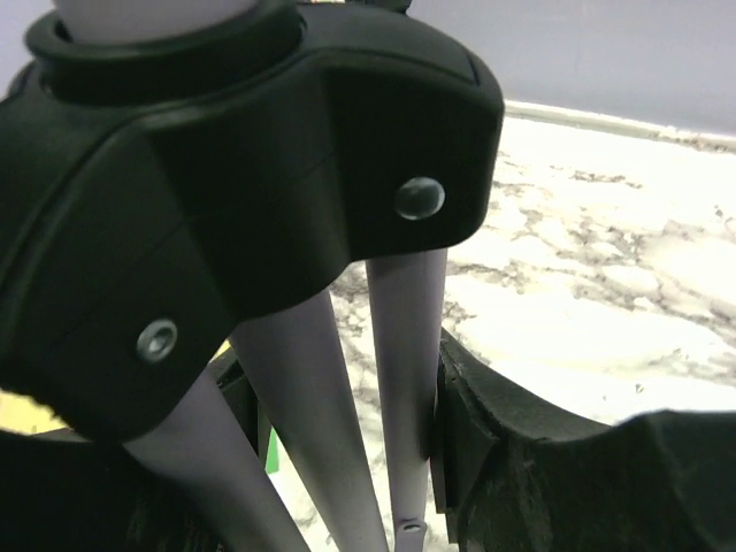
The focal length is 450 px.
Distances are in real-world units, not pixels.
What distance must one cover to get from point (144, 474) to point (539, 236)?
0.427 m

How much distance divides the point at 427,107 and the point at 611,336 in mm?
350

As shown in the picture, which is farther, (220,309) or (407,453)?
(407,453)

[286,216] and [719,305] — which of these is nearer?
[286,216]

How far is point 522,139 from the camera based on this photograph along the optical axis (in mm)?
537

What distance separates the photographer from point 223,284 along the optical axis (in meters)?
0.064

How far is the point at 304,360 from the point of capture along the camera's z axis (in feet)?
0.276

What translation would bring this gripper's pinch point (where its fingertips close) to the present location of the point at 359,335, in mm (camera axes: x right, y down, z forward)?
(-5, 32, 266)

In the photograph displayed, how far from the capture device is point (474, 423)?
81mm

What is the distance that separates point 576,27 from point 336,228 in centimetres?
53.8

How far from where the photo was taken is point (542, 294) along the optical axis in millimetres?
393

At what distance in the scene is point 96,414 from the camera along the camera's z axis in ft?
0.177

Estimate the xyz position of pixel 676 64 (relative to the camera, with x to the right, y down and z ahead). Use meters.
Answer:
(0.308, -0.216, 0.449)

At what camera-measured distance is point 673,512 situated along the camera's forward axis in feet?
0.112

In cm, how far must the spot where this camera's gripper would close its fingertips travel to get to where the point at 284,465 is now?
25.1

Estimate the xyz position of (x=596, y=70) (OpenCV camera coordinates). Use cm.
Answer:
(25.2, -23.4, 50.1)

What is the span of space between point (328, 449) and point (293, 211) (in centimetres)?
5.6

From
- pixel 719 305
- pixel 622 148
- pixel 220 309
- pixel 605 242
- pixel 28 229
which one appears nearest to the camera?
pixel 28 229

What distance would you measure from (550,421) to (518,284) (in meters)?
0.352

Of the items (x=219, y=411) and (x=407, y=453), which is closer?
(x=219, y=411)

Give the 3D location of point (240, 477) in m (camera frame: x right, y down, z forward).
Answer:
(-0.024, 0.036, 0.082)

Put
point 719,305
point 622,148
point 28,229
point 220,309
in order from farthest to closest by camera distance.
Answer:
point 622,148 → point 719,305 → point 220,309 → point 28,229

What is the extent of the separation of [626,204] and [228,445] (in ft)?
1.507

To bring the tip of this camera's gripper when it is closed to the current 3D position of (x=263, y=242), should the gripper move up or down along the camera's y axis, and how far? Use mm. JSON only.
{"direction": "up", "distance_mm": 25}

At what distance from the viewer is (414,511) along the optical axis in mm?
139

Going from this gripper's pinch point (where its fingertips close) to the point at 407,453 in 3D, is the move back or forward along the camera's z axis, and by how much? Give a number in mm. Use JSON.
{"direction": "back", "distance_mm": 30}

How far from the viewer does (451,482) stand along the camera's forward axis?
10.7 cm
